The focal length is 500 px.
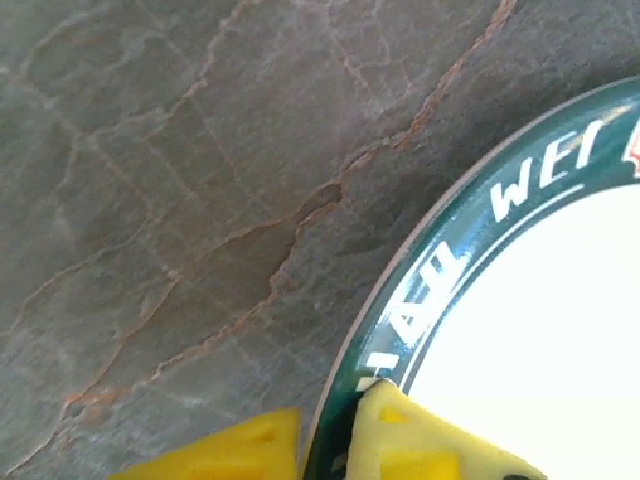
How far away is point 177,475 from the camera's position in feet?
0.216

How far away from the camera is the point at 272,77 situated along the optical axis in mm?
86

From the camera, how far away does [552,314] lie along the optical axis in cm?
10.9

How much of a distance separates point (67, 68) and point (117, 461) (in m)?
0.088

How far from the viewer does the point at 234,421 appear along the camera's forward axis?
0.119m

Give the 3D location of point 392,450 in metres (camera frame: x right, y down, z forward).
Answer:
(0.010, 0.030, 0.070)

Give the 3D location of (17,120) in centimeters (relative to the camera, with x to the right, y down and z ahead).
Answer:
(-4.9, -1.9, 8.0)

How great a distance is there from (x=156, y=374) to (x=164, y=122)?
0.181 ft

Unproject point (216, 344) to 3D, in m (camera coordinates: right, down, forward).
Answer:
(-0.023, 0.023, 0.108)

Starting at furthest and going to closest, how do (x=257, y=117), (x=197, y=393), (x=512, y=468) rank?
1. (x=197, y=393)
2. (x=257, y=117)
3. (x=512, y=468)

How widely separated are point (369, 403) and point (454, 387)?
31 millimetres

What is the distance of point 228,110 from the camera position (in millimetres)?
87

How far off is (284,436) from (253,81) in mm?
58

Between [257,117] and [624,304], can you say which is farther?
[624,304]

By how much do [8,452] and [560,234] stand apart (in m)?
0.128

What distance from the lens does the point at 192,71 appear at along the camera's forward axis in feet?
0.271

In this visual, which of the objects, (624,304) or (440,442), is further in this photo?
(624,304)

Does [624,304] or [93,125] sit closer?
[93,125]

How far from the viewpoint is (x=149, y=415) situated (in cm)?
11.2

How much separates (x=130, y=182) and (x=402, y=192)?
0.172 ft

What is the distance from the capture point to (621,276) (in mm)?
111

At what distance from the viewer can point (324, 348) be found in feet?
0.377

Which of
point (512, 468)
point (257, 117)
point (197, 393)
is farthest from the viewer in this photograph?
point (197, 393)
